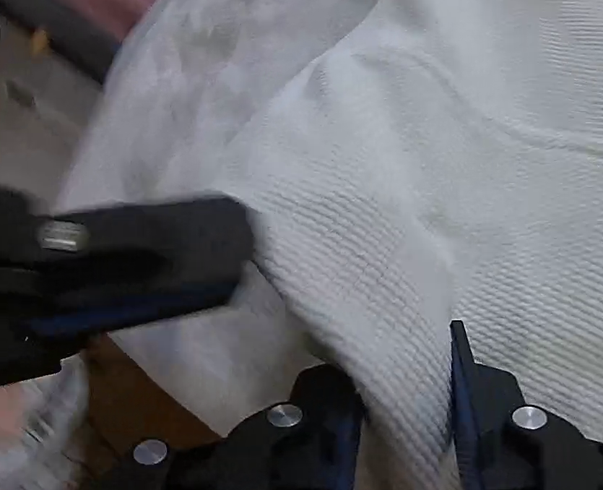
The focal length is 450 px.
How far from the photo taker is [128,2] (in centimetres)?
112.8

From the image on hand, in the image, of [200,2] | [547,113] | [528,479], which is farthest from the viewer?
[200,2]

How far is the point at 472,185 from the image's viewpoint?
14.2cm

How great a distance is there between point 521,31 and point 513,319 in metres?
0.127

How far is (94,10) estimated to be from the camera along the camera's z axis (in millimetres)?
1074

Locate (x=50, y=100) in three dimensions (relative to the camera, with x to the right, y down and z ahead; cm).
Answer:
(-80.2, -42.0, 117.2)

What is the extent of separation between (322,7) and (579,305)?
13.56 inches

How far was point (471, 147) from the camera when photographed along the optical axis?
147 mm

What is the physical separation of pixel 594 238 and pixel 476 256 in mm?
40

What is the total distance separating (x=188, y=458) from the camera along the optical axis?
79mm

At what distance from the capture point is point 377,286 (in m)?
0.106

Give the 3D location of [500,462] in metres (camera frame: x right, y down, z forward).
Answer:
(0.034, 0.040, 0.068)

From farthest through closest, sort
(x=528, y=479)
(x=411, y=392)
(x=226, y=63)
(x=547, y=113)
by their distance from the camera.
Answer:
(x=226, y=63) → (x=547, y=113) → (x=411, y=392) → (x=528, y=479)

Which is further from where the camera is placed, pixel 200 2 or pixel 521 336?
pixel 200 2

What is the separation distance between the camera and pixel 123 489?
0.067 meters

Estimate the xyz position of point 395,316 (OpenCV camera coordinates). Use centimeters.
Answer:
(2.2, 1.7, 10.4)

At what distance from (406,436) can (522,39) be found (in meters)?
0.163

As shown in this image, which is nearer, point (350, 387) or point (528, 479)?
point (528, 479)

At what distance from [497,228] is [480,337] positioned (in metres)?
0.037

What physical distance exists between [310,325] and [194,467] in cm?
4.2

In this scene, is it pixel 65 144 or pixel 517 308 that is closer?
pixel 517 308

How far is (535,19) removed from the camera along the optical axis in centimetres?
15.8

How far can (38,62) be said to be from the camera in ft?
3.633
